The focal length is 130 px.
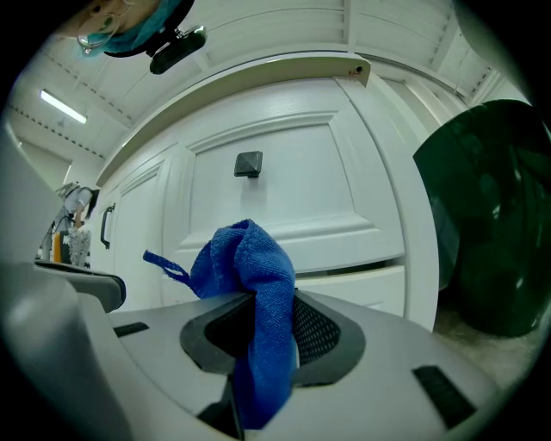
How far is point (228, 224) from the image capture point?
136 millimetres

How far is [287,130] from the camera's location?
0.474ft

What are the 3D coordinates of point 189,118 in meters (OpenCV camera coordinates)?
(-0.178, -0.218, 0.194)

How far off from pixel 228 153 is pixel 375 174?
0.583ft

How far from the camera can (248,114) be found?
0.515ft

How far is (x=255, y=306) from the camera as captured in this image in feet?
0.272

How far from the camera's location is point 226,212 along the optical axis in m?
0.140

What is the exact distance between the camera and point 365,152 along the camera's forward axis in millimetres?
117

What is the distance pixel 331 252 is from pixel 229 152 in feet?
0.559

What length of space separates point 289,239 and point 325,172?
0.079 meters

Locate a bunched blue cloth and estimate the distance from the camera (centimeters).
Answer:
(274,300), 8.2 centimeters

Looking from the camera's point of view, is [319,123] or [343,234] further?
[319,123]

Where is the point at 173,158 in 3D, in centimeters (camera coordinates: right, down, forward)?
(-17.4, -11.0, 17.2)

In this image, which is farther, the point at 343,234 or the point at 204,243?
the point at 204,243

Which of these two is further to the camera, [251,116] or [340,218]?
[251,116]

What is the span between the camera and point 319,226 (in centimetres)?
11.5

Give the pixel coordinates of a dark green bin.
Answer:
[491, 224]

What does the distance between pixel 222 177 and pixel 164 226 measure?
0.354 feet

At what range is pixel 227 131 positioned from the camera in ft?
0.508
